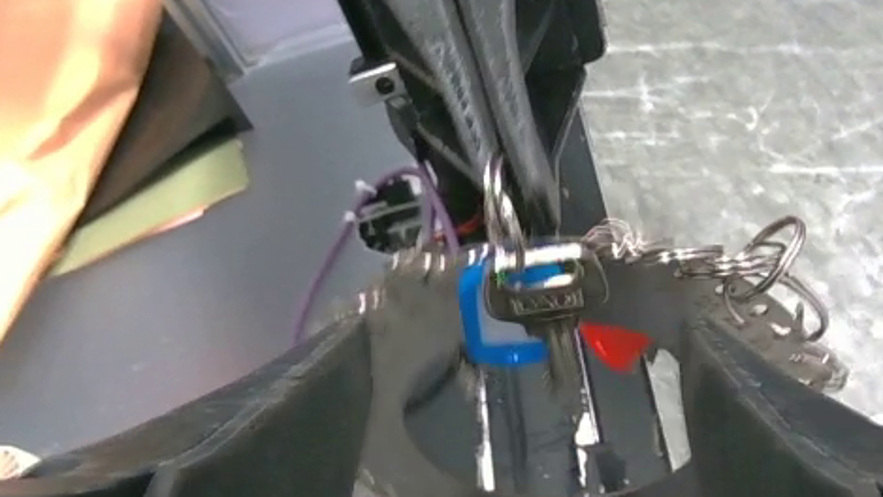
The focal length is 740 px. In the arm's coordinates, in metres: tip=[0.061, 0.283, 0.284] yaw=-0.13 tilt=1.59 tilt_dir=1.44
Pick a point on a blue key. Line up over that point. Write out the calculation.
Blue key: pixel (499, 345)
Going straight down, the gripper lands at: (524, 335)
Error right in the picture ~ -0.005 m
Error up in the picture ~ -0.002 m
Picture right, in the arm's axes = (cos(yaw), sin(yaw)) = (cos(-0.13), sin(-0.13)) = (0.992, -0.130)
Picture up, in the arm's axes = (-sin(yaw), cos(yaw)) = (0.130, 0.992)
Move = error right * picture right + error up * picture up = -0.005 * (0.992, -0.130) + (-0.002) * (0.130, 0.992) = (-0.005, -0.001) m
Target = tip + move = (0.061, 0.283) + (-0.005, -0.001) = (0.056, 0.282) m
Length of the move = sqrt((-0.005)**2 + (-0.001)**2) = 0.005 m
Lined up before the move (within 0.02 m)? 0.005 < 0.02, so yes
